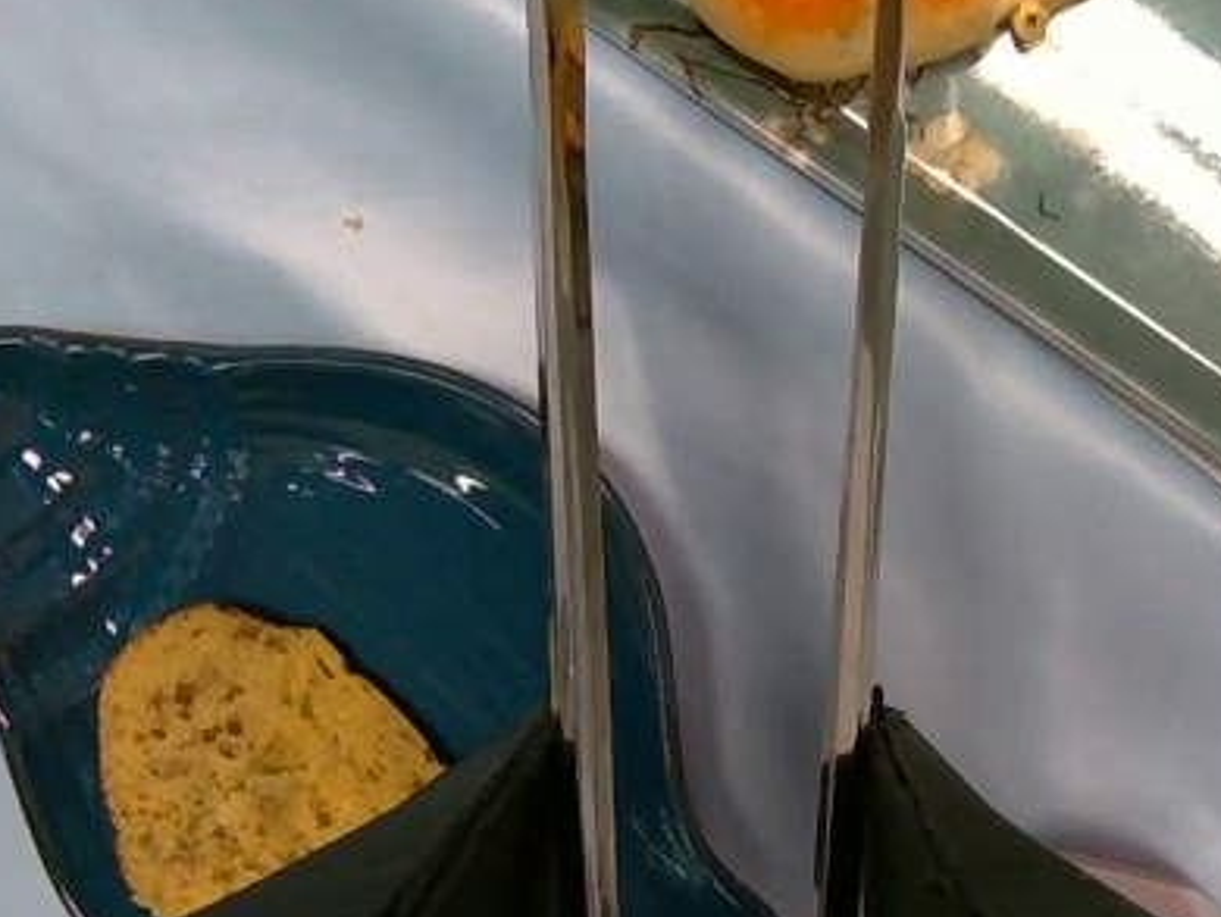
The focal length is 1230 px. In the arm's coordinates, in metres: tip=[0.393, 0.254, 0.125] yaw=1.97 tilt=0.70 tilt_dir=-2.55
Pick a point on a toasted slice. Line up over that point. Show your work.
Toasted slice: at (245, 743)
Spot straight below the gripper: (815, 579)
Gap right in the picture ≈ -0.112 m
Gap up in the picture ≈ -0.033 m
Picture right, in the arm's axes = (cos(yaw), sin(yaw)) = (cos(1.97), sin(1.97)) = (-0.389, 0.921)
Picture up, in the arm's axes = (-sin(yaw), cos(yaw)) = (-0.921, -0.389)
Move = gap right × picture right + gap up × picture up = -0.112 × (-0.389, 0.921) + (-0.033) × (-0.921, -0.389) = (0.074, -0.090) m
New position = tip + move = (0.393, 0.254) + (0.074, -0.090) = (0.467, 0.164) m
Length of the move = √(0.074² + (-0.090)²) = 0.117 m
Already lined up (within 0.02 m)? 0.117 ≥ 0.02, so no
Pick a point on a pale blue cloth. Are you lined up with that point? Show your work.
Pale blue cloth: at (223, 54)
Spot straight below the gripper: (815, 579)
Gap right in the picture ≈ -0.120 m
Gap up in the picture ≈ 0.103 m
Picture right, in the arm's axes = (cos(yaw), sin(yaw)) = (cos(1.97), sin(1.97)) = (-0.389, 0.921)
Picture up, in the arm's axes = (-sin(yaw), cos(yaw)) = (-0.921, -0.389)
Move = gap right × picture right + gap up × picture up = -0.120 × (-0.389, 0.921) + 0.103 × (-0.921, -0.389) = (-0.048, -0.151) m
New position = tip + move = (0.393, 0.254) + (-0.048, -0.151) = (0.345, 0.103) m
Length of the move = √((-0.048)² + (-0.151)²) = 0.158 m
Lined up (within 0.02 m)? 0.158 ≥ 0.02, so no
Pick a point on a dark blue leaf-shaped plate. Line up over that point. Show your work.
Dark blue leaf-shaped plate: at (92, 486)
Spot straight below the gripper: (815, 579)
Gap right in the picture ≈ -0.142 m
Gap up in the picture ≈ 0.018 m
Picture right, in the arm's axes = (cos(yaw), sin(yaw)) = (cos(1.97), sin(1.97)) = (-0.389, 0.921)
Picture up, in the arm's axes = (-sin(yaw), cos(yaw)) = (-0.921, -0.389)
Move = gap right × picture right + gap up × picture up = -0.142 × (-0.389, 0.921) + 0.018 × (-0.921, -0.389) = (0.039, -0.138) m
New position = tip + move = (0.393, 0.254) + (0.039, -0.138) = (0.432, 0.116) m
Length of the move = √(0.039² + (-0.138)²) = 0.143 m
Already lined up (within 0.02 m)? 0.143 ≥ 0.02, so no
